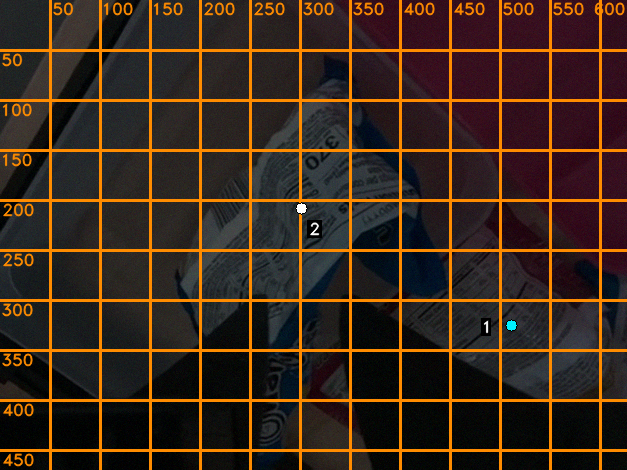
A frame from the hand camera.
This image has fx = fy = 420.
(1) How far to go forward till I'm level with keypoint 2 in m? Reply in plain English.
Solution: 0.028 m along the approach axis.
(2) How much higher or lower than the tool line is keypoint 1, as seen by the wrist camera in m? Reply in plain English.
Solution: Around 0.038 m down, I think.
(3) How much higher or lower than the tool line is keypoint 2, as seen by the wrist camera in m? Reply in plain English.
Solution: Offset is 0.020 m up.
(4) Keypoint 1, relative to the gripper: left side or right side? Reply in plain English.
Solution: Confirmed: right.
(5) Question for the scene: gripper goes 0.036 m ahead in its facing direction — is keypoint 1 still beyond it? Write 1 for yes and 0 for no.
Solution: 1
